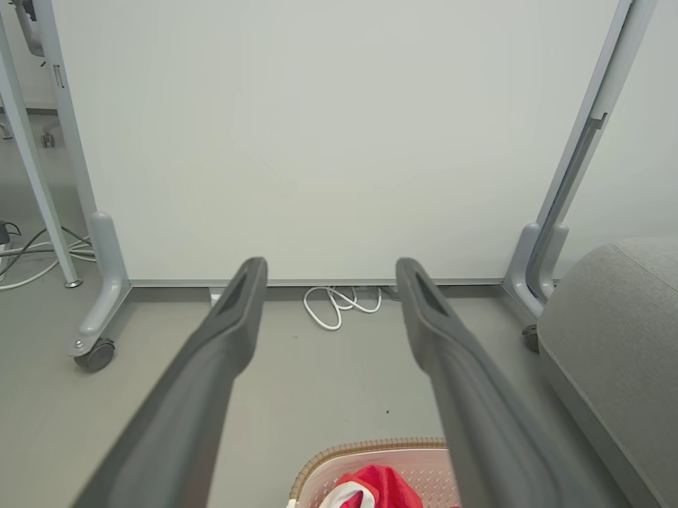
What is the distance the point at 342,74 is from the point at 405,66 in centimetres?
11.3

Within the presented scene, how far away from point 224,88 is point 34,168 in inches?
19.45

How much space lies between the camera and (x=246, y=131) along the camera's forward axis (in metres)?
0.63

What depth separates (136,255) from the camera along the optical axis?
74.0cm

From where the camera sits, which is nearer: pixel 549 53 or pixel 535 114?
pixel 549 53

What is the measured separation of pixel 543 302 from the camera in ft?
2.82

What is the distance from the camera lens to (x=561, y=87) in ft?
2.14

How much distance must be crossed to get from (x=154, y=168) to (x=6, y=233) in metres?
0.66

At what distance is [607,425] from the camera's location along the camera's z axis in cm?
49.3

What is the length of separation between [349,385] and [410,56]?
2.034 ft

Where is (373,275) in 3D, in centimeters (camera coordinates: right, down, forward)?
(8.5, 5.2, 84.0)

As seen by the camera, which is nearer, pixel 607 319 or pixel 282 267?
pixel 607 319

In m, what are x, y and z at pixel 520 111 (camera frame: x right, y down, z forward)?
(0.364, -0.284, 0.668)

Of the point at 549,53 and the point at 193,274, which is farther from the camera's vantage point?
the point at 193,274

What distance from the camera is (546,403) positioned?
667mm

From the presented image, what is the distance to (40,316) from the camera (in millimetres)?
755

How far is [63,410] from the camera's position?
0.58 meters

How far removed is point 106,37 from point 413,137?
1.804ft

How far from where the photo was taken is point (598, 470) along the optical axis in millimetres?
559

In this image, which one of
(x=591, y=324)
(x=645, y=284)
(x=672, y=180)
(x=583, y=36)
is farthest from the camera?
(x=672, y=180)

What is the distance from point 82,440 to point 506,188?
922 mm

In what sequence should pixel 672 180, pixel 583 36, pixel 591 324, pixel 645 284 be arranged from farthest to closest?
1. pixel 672 180
2. pixel 583 36
3. pixel 591 324
4. pixel 645 284

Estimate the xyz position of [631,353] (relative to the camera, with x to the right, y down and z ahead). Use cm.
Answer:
(40.4, 13.7, 46.0)
